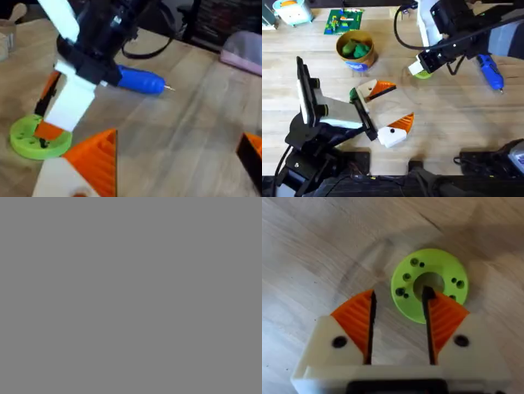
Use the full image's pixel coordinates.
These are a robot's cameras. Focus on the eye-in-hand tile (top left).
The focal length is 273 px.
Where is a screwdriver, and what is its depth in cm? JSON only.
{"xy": [137, 79], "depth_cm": 56.3}
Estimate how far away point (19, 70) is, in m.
0.575
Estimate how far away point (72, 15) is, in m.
0.276
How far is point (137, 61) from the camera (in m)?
0.731
